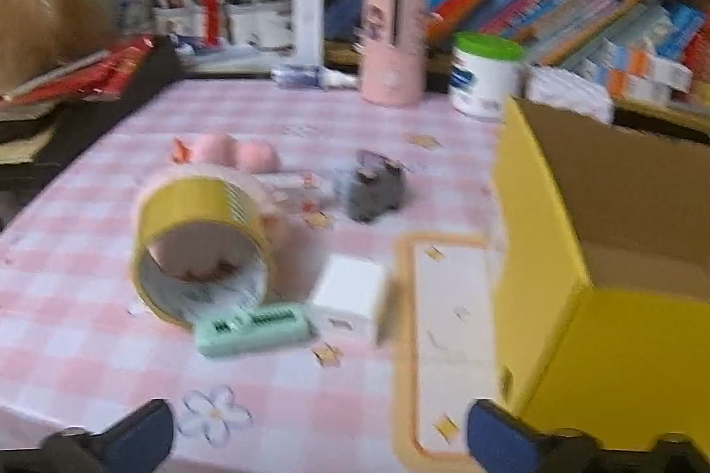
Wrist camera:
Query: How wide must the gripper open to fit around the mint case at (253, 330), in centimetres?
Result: roughly 2.7 cm
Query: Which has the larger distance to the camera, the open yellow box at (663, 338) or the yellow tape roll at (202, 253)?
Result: the yellow tape roll
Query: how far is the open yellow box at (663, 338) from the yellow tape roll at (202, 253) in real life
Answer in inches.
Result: roughly 10.6 in
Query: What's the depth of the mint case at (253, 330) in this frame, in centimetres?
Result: roughly 28.5 cm
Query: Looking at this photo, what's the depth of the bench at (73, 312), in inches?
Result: roughly 12.4 in
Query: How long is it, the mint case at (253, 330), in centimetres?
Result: roughly 7.0 cm
